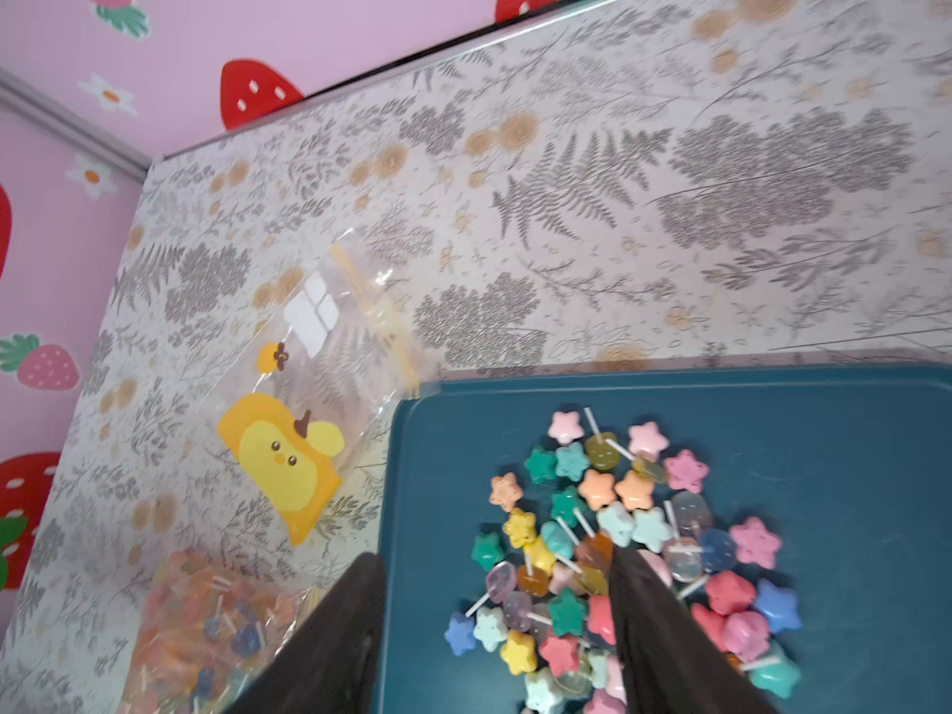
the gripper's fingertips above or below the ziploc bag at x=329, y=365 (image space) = below
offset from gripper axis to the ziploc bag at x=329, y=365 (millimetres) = left: 168, then down: 104
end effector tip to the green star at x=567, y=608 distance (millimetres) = 175
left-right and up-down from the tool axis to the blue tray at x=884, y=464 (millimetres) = right: 213, then down: 63
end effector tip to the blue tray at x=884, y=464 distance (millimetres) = 247
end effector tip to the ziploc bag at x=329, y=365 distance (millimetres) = 349
